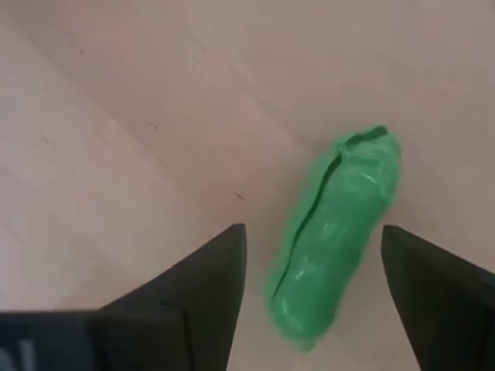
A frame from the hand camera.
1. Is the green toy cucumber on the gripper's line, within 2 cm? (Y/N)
Y.
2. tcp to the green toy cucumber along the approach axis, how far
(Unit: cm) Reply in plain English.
The forward distance from the fingertips along the gripper's axis to the green toy cucumber is 1.1 cm.
